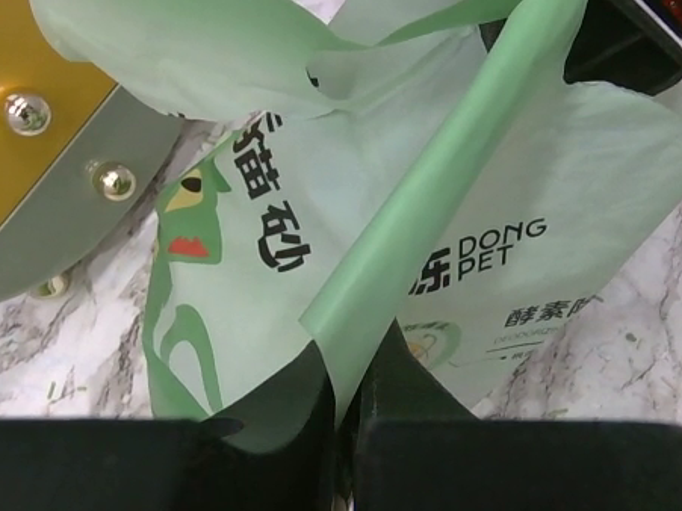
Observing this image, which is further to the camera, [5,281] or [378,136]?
[5,281]

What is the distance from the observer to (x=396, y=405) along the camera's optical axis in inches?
3.27

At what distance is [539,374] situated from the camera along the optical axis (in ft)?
1.11

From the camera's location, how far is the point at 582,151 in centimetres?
15.4

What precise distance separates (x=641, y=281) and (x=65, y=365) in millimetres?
365

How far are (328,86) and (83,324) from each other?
306 millimetres

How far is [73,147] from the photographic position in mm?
329

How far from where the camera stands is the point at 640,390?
32.6 centimetres

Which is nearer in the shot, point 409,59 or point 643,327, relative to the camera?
point 409,59

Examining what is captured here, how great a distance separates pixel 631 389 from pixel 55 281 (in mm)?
362

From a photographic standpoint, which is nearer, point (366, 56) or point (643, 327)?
point (366, 56)

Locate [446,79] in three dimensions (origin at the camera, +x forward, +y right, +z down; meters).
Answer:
(0.149, 0.027, -0.045)

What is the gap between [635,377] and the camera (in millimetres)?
328

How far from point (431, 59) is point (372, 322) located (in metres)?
0.08

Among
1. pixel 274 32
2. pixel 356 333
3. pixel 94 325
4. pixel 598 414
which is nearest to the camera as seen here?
pixel 356 333

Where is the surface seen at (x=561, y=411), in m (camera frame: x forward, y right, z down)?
(0.331, 0.127, 0.090)

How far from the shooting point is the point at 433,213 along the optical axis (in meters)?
0.10

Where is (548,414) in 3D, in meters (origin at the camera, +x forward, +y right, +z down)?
(0.332, 0.119, 0.091)

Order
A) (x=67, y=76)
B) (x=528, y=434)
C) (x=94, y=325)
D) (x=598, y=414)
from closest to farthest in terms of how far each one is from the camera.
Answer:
(x=528, y=434), (x=67, y=76), (x=598, y=414), (x=94, y=325)

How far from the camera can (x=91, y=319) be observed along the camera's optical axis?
1.316 ft

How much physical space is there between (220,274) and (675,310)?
0.911ft

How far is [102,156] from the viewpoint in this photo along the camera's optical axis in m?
0.35

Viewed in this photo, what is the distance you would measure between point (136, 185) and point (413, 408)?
34.3 centimetres
